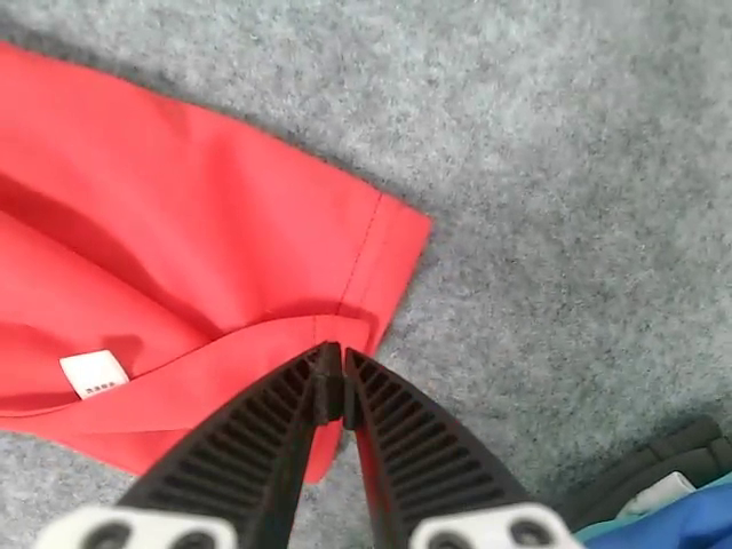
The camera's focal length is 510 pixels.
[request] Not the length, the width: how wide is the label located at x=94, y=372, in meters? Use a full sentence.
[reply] The breadth of the label located at x=94, y=372 is about 0.016 m.
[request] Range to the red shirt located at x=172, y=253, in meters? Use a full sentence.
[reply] The distance from the camera to the red shirt located at x=172, y=253 comes out to 0.155 m.
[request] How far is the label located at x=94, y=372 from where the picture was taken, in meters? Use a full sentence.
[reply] The label located at x=94, y=372 lies at roughly 0.161 m from the camera.
